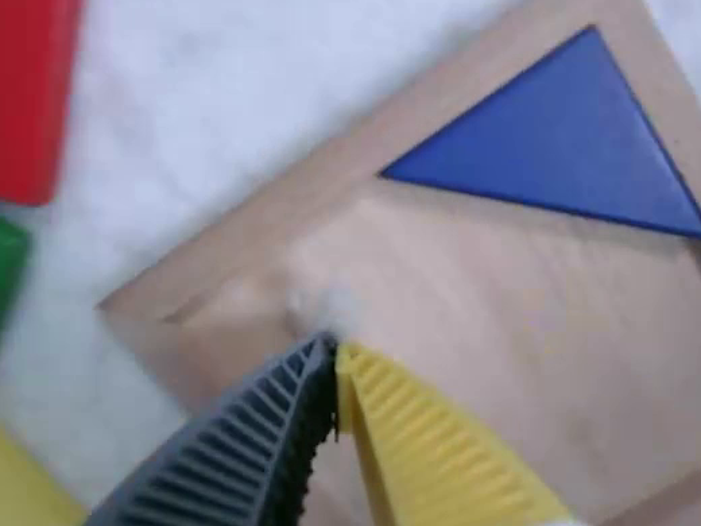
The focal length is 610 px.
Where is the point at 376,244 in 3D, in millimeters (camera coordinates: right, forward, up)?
(5, 126, 4)

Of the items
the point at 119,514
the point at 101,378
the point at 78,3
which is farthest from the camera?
the point at 101,378

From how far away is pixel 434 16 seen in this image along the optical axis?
0.383 ft

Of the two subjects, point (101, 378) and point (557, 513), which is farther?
point (101, 378)

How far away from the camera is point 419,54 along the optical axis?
0.12m

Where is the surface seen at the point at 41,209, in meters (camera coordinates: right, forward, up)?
(-0.063, 0.126, 0.011)

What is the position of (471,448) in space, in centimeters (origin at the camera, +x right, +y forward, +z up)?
(1.9, 9.4, -2.9)

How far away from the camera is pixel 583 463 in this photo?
0.463 ft

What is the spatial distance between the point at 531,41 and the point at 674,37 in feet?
0.11

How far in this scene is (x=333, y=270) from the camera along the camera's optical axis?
0.13m

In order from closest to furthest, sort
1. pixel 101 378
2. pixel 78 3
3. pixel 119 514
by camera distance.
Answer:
pixel 119 514 → pixel 78 3 → pixel 101 378

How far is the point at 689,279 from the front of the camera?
0.13 metres

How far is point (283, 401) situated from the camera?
0.11m

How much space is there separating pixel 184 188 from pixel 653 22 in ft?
0.31

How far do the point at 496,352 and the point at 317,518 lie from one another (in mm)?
57

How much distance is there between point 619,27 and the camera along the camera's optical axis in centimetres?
11.0

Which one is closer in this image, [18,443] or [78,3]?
[78,3]

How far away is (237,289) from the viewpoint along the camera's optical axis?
0.420 feet

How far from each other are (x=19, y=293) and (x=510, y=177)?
0.338ft

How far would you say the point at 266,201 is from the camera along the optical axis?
11.9 cm

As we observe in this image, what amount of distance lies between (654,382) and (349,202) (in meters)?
0.08

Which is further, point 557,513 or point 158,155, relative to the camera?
point 158,155

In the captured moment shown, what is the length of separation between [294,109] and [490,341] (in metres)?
0.06
